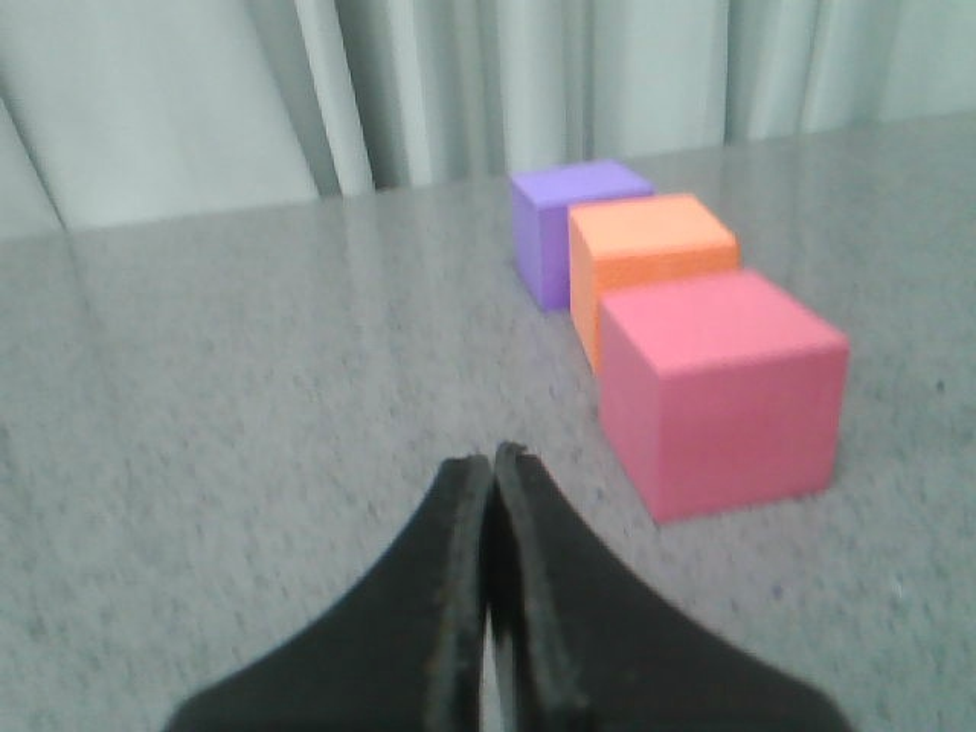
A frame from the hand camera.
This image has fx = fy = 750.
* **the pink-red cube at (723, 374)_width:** 9 centimeters.
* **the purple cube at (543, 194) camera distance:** 38 centimeters.
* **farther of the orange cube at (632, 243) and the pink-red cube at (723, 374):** The orange cube.
